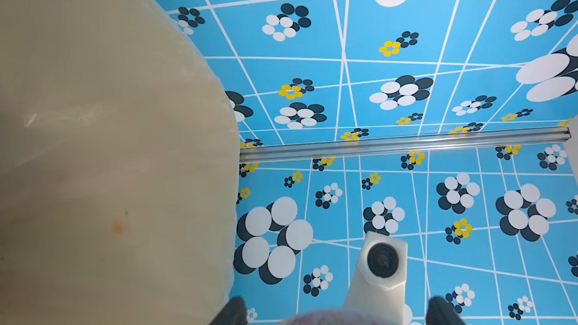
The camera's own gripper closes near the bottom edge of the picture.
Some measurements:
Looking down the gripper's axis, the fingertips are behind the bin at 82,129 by 13.5 cm.
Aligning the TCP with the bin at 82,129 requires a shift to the left.
